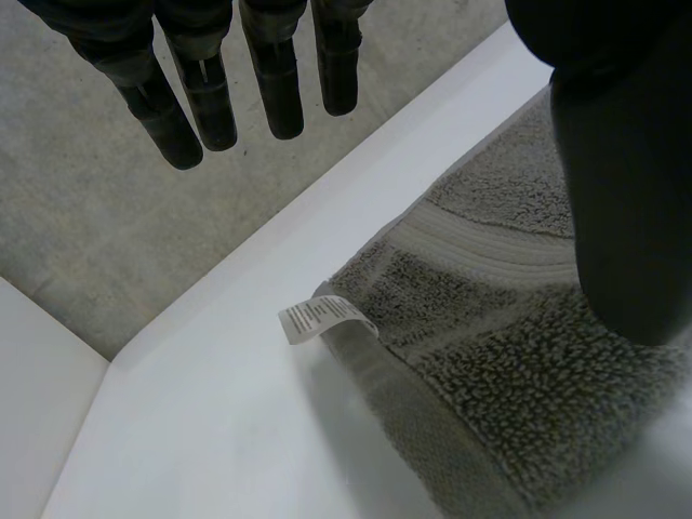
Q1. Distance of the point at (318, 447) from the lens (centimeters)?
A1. In camera coordinates, the point at (318, 447) has a depth of 19.1 cm.

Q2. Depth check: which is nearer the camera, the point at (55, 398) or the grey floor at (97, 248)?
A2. From the camera's viewpoint, the closer of the point at (55, 398) and the grey floor at (97, 248) is the point at (55, 398).

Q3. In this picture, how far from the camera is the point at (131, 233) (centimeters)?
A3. The z-distance from the camera to the point at (131, 233) is 60.6 cm.

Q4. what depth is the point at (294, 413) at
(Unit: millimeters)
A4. The distance from the camera to the point at (294, 413) is 223 mm.

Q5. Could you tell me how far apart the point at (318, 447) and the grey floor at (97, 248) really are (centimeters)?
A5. The distance of the point at (318, 447) from the grey floor at (97, 248) is about 54.0 cm.

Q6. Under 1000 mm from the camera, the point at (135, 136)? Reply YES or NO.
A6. YES.

